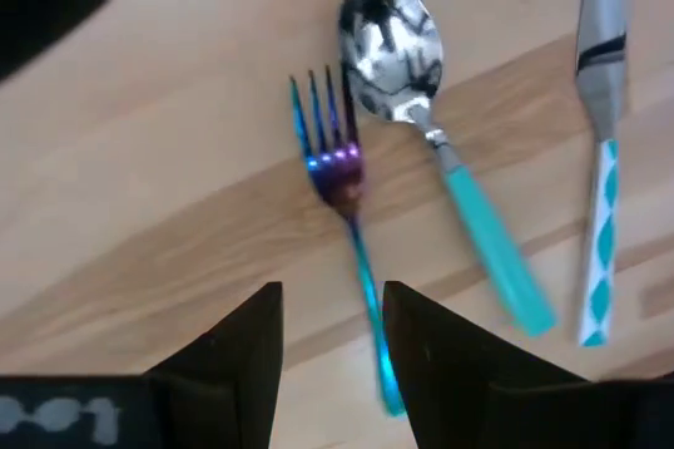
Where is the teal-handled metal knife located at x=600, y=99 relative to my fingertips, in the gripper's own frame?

Right by 12.9 cm / up by 4.9 cm / forward by 10.1 cm.

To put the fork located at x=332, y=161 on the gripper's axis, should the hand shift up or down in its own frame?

Up.

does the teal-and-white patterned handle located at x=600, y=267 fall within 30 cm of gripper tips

Yes.

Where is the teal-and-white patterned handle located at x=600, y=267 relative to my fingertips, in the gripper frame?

Right by 15.5 cm / down by 4.0 cm / forward by 10.6 cm.

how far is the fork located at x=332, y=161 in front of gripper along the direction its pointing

8.9 cm.

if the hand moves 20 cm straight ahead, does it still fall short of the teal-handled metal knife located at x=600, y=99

No.

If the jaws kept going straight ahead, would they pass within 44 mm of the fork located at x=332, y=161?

Yes.

